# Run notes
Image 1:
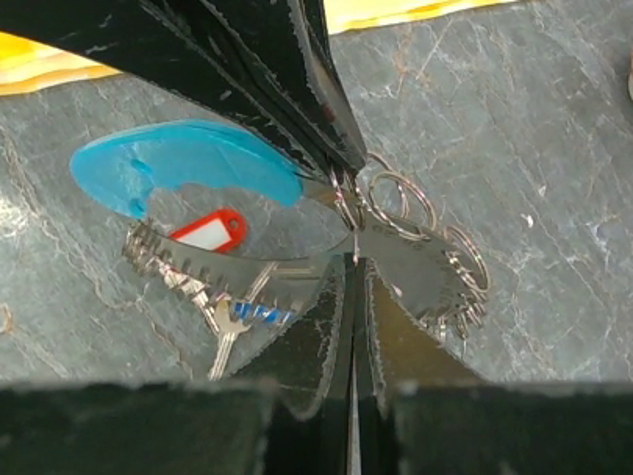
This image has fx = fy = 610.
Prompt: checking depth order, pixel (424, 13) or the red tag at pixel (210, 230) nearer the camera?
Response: The red tag at pixel (210, 230).

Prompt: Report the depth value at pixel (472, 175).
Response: 0.40m.

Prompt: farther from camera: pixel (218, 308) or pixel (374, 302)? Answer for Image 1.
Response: Pixel (218, 308).

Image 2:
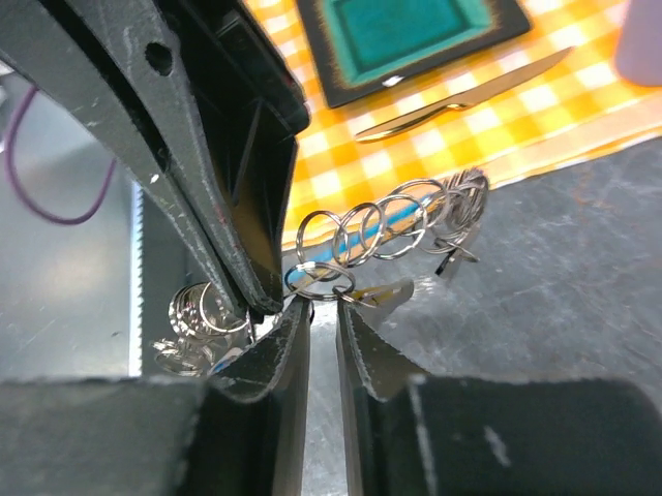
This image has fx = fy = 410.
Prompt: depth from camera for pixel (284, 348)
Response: 0.10m.

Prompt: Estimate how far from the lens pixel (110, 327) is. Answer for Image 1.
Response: 0.32m.

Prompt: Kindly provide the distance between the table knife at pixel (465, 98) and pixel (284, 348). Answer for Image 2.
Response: 0.36m.

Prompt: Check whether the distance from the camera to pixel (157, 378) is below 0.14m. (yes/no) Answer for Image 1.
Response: No.

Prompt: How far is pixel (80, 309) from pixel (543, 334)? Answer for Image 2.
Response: 0.45m.

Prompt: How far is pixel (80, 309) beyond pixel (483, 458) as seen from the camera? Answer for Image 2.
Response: 0.41m.

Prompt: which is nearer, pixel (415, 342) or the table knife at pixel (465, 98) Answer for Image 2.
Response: Pixel (415, 342).

